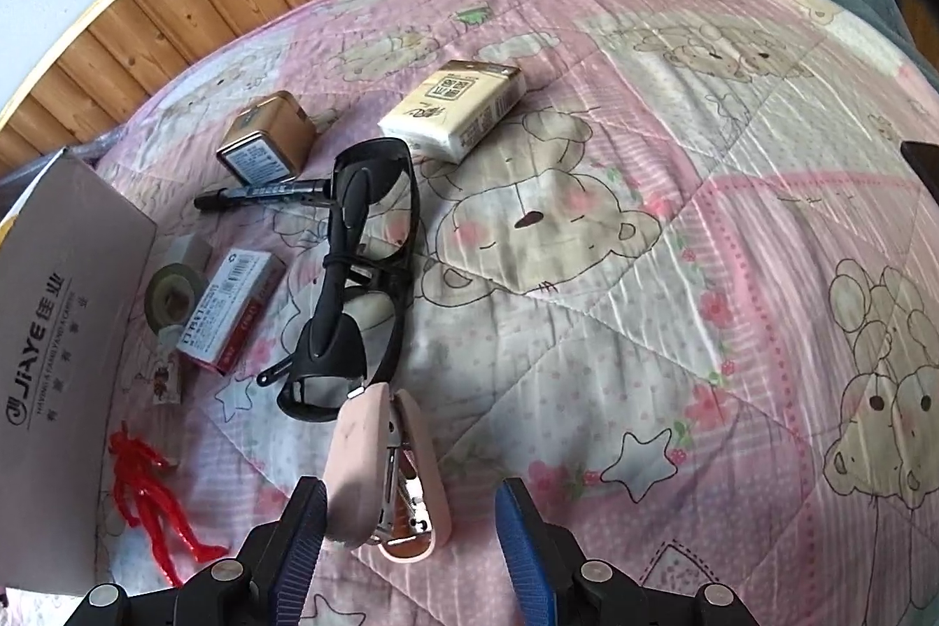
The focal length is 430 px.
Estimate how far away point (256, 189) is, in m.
0.255
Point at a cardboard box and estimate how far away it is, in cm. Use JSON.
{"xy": [87, 235], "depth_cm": 24.4}
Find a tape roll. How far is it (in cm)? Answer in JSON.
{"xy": [176, 289], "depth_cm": 23.6}
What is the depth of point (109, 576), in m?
0.200
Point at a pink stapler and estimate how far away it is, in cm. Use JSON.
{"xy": [386, 498], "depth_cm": 13.2}
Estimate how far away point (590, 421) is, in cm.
14.3
